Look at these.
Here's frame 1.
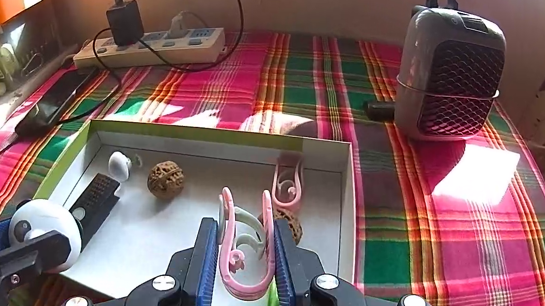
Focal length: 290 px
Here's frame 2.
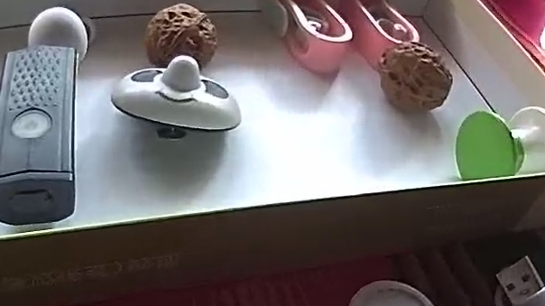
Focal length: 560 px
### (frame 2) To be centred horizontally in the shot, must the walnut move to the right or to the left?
left

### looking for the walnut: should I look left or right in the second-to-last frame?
left

